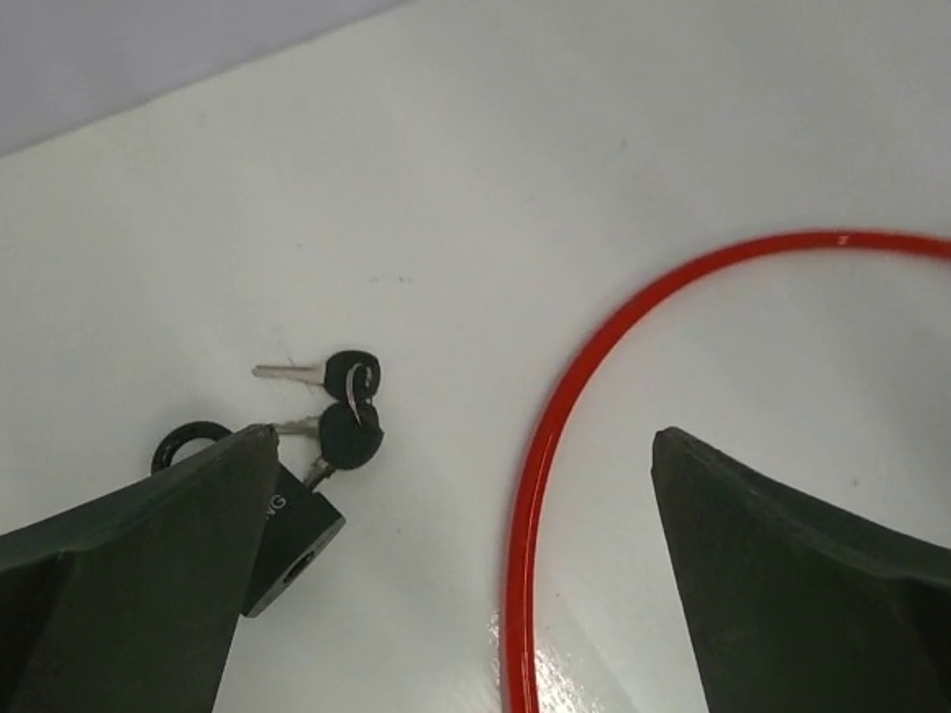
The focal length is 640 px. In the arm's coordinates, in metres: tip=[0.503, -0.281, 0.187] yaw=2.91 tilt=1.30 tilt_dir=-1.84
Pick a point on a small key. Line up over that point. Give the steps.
Small key: pixel (351, 374)
Where the gripper would land: (415, 544)
Gap right in the image ≈ -0.035 m
Gap up in the image ≈ 0.080 m
Image right, in the arm's axes = (cos(yaw), sin(yaw)) = (cos(2.91), sin(2.91)) = (-0.973, 0.230)
Image up, in the arm's axes = (-sin(yaw), cos(yaw)) = (-0.230, -0.973)
Move = gap right × image right + gap up × image up = -0.035 × (-0.973, 0.230) + 0.080 × (-0.230, -0.973) = (0.016, -0.086) m
New position = tip + move = (0.503, -0.281) + (0.016, -0.086) = (0.519, -0.367) m
Distance to move = √(0.016² + (-0.086)²) = 0.087 m
Lined up before the move (within 0.02 m)? 0.087 ≥ 0.02, so no
